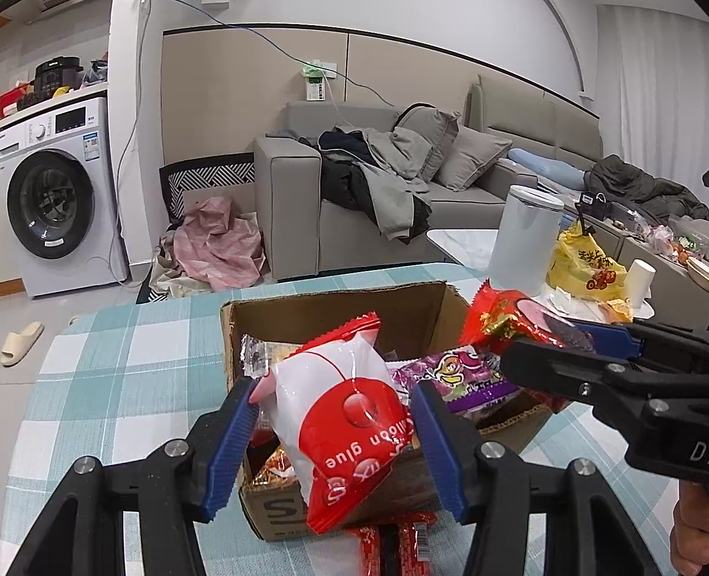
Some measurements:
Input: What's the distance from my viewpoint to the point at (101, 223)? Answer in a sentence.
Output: The depth is 1064 mm.
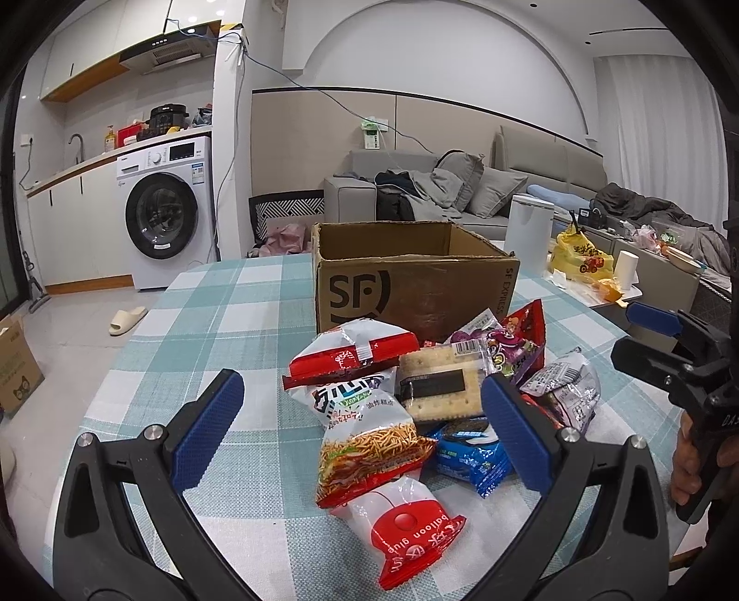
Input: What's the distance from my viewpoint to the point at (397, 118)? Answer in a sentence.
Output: The depth is 1804 mm.
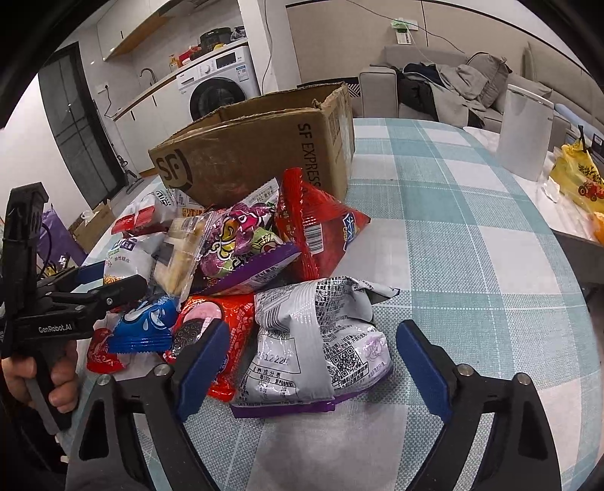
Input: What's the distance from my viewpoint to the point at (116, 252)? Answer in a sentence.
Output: The depth is 153 mm.
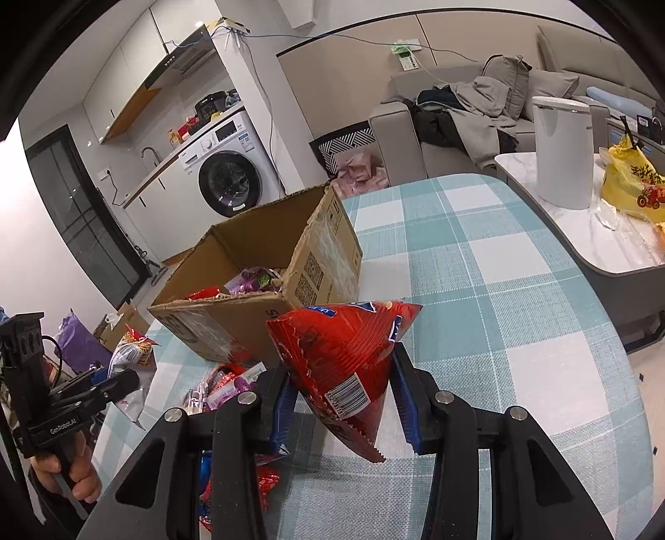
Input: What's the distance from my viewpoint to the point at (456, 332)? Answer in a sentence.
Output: The depth is 193 mm.
